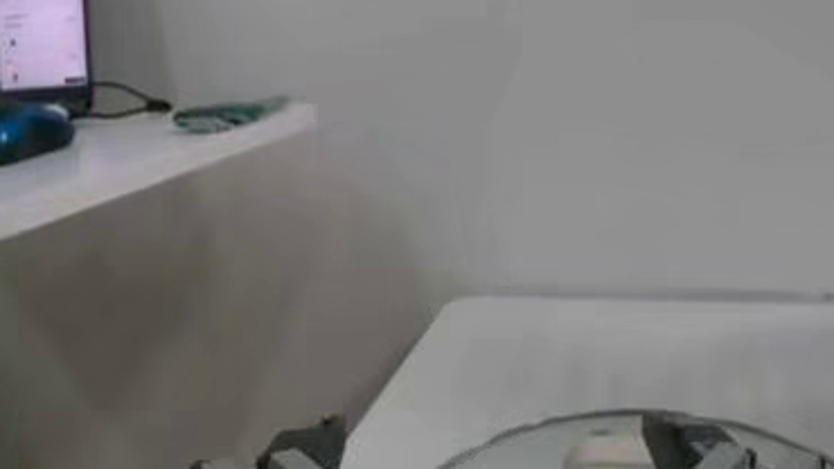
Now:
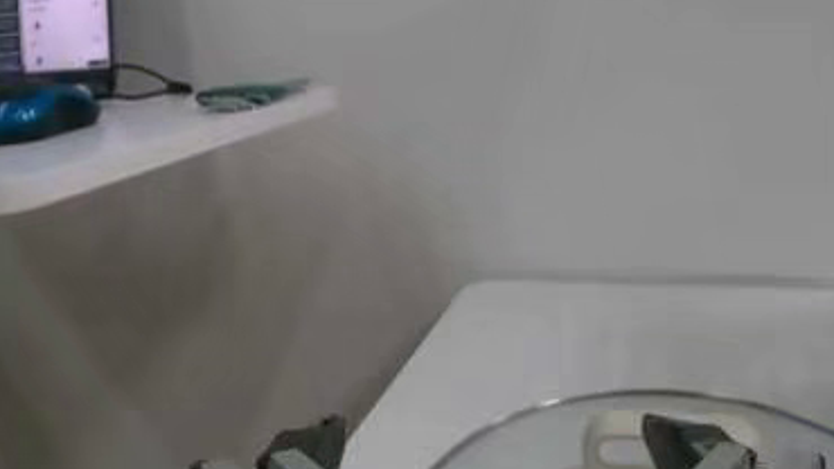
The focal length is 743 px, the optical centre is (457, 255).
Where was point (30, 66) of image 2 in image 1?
[6, 83]
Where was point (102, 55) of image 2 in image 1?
[79, 72]
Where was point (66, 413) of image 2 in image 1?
[45, 432]
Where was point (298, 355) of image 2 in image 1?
[281, 371]
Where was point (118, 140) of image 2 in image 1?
[93, 164]
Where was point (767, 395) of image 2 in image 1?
[749, 413]
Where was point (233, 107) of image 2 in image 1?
[210, 127]
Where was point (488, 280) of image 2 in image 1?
[470, 296]
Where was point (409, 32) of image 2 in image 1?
[389, 48]
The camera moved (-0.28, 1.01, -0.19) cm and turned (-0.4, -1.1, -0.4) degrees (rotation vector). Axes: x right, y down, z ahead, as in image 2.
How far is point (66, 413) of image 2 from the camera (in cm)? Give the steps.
Same point in image 1: (45, 432)
Lens distortion: small
Without the rotation = (45, 432) rotated by (0.4, 1.1, 0.4) degrees = (63, 422)
Disparity in y = 422 − 413 = 9 px, too small to triangulate
Depth ≈ 103.4 cm
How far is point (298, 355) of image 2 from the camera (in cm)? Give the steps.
Same point in image 1: (281, 371)
Lens distortion: small
Without the rotation = (281, 371) rotated by (0.4, 1.1, 0.4) degrees = (295, 364)
Disparity in y = 364 − 355 = 9 px, too small to triangulate
Depth ≈ 88.3 cm
